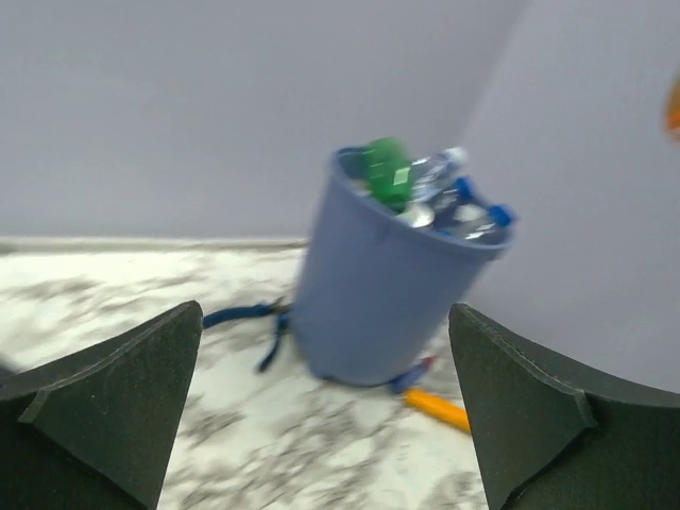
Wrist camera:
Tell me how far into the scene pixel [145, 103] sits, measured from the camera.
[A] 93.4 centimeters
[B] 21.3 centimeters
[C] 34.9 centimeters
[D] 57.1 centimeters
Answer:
[D]
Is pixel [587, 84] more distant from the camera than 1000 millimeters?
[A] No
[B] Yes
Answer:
[A]
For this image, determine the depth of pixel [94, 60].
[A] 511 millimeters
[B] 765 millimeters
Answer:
[A]
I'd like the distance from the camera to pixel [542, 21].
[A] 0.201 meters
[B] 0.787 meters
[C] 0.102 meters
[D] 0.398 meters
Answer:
[B]
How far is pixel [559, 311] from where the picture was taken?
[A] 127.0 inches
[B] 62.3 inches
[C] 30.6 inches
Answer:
[C]
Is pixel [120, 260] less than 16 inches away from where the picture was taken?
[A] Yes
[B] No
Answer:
[B]
